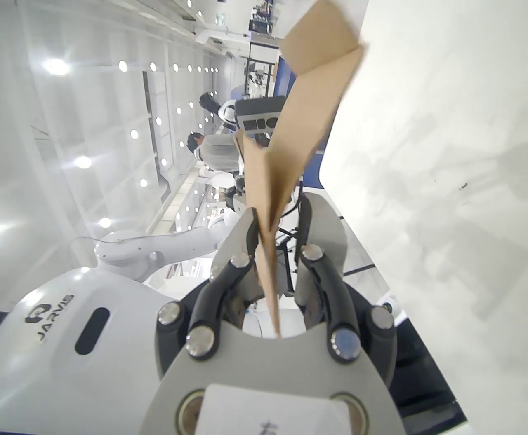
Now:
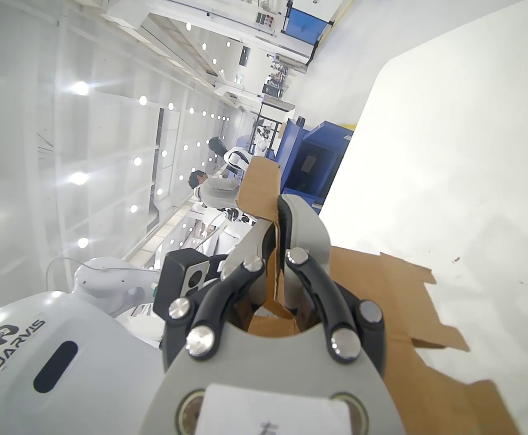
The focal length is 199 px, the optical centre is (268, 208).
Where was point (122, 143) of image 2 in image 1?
[114, 118]
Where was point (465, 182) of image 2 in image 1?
[475, 98]
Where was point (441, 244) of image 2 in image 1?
[447, 172]
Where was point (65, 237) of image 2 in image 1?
[87, 220]
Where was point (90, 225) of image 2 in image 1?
[107, 205]
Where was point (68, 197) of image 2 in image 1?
[79, 183]
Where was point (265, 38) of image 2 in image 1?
out of view
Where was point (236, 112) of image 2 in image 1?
[224, 60]
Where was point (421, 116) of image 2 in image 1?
[426, 26]
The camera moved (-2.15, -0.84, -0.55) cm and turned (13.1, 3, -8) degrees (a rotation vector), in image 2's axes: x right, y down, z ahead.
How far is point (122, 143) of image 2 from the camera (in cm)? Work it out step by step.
Match in image 1: (114, 118)
Lens distortion: too large to triangulate
Depth ≈ 420.4 cm
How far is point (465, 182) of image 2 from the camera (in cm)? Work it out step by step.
Match in image 1: (475, 98)
Lens distortion: too large to triangulate
Depth ≈ 28.0 cm
